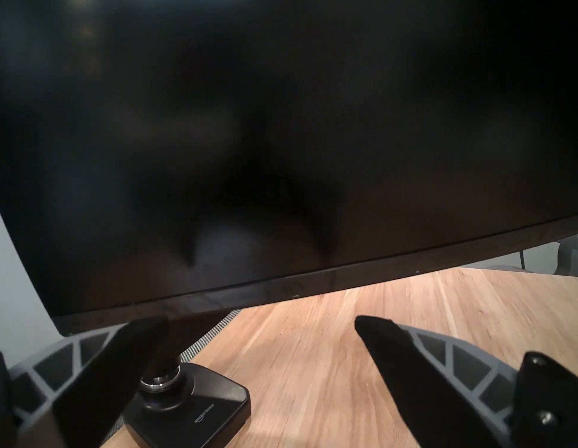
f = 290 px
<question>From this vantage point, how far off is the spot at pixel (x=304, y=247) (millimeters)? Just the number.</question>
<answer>138</answer>
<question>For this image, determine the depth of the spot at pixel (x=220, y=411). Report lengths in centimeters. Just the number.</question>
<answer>22.6</answer>
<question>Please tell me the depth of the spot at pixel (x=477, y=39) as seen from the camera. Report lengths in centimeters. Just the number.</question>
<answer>11.1</answer>
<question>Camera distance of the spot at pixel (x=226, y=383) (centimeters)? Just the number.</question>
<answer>25.7</answer>
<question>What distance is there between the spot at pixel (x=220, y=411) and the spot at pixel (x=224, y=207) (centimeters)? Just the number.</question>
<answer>19.9</answer>
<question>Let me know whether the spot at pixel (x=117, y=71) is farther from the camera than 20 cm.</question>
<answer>no</answer>
